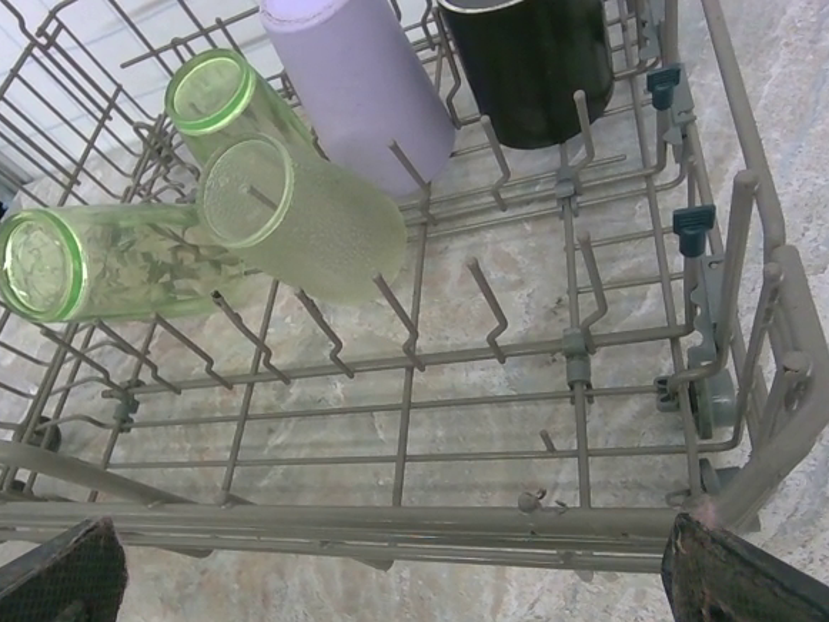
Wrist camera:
1. Which way in the image should the lilac cup at pixel <354, 72> be dragged so it ends up nearer the black mug at pixel <532, 64>, left or right?
right
2. Shove the black mug at pixel <532, 64> away from the lilac cup at pixel <354, 72>: does it go right or left in this picture?
right
